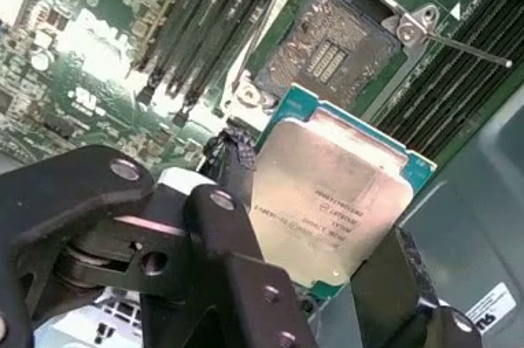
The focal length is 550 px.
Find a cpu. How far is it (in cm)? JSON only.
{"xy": [332, 199], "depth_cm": 14.8}
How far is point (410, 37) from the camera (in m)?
0.267
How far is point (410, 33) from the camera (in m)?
0.266
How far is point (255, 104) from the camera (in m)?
0.283
